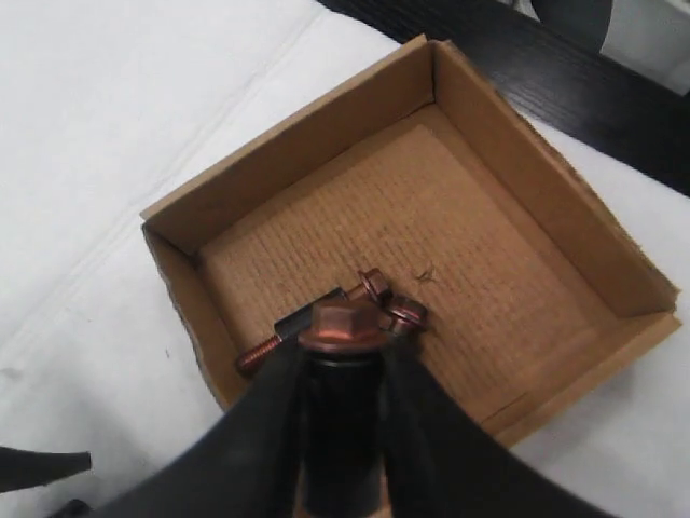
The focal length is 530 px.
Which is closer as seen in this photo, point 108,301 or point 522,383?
point 522,383

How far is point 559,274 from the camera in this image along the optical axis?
0.776 ft

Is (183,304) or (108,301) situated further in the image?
(108,301)

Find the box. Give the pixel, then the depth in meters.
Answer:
(290,135), 0.239 meters

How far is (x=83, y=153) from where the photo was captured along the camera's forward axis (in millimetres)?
296

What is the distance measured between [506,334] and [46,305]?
223 mm

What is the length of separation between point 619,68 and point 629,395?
0.163 metres

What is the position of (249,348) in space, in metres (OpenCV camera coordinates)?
(-0.044, 0.052, 0.243)

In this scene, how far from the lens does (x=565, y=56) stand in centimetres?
28.1

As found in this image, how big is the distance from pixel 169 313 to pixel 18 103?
16.9 centimetres

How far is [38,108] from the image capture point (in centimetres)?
31.1

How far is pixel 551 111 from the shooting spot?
0.271m

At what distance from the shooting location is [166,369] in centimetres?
24.8

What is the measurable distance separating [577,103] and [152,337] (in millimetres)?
241

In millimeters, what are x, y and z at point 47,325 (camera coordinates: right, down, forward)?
(-147, 45, 264)

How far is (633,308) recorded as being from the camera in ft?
0.694

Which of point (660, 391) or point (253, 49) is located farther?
point (253, 49)

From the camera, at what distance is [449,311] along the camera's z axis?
0.237 meters
